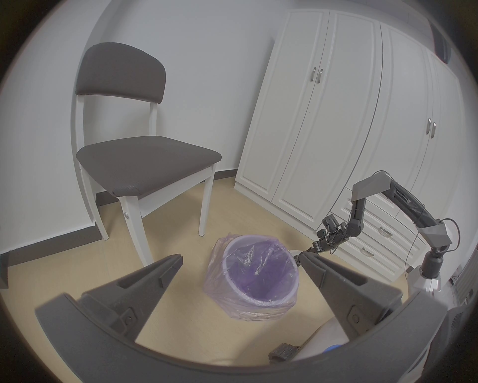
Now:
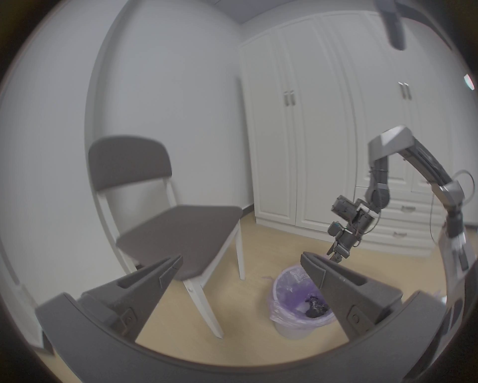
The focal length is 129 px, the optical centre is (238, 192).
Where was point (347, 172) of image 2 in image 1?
[342, 171]
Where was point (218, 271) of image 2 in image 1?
[178, 220]
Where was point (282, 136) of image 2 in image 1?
[293, 109]
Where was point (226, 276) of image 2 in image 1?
[184, 227]
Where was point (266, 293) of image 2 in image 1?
[218, 256]
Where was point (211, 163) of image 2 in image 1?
[209, 109]
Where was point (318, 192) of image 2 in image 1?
[306, 178]
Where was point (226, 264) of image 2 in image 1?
[189, 216]
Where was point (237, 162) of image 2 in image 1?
[236, 120]
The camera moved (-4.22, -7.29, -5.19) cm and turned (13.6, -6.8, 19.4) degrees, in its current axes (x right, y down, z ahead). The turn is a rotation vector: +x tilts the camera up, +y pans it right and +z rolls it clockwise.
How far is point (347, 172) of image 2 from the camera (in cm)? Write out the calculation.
Same point in image 1: (342, 171)
Lens distortion: too large to triangulate
Estimated depth: about 64.5 cm
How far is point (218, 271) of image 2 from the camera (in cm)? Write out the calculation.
Same point in image 1: (178, 220)
Lens distortion: too large to triangulate
Estimated depth: about 70.4 cm
